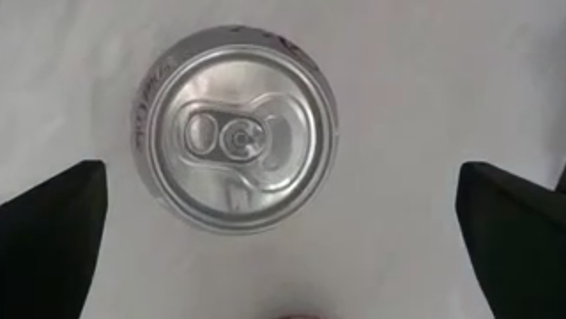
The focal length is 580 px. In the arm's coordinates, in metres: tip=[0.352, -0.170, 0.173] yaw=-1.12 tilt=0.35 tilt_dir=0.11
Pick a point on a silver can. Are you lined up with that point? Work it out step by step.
Silver can: pixel (234, 117)
Where the gripper would land: (224, 155)
Error right in the image ≈ 0.003 m
Error up in the image ≈ 0.011 m
Image right, in the arm's axes = (cos(yaw), sin(yaw)) = (cos(-1.12), sin(-1.12)) = (0.436, -0.900)
Image up, in the arm's axes = (-sin(yaw), cos(yaw)) = (0.900, 0.436)
Move = error right · image right + error up · image up = 0.003 · (0.436, -0.900) + 0.011 · (0.900, 0.436) = (0.011, 0.002) m
Goal = tip + move = (0.352, -0.170) + (0.011, 0.002) = (0.363, -0.168) m
Distance to move = √(0.011² + 0.002²) = 0.011 m
Lined up (within 0.02 m)? 0.011 < 0.02, so yes
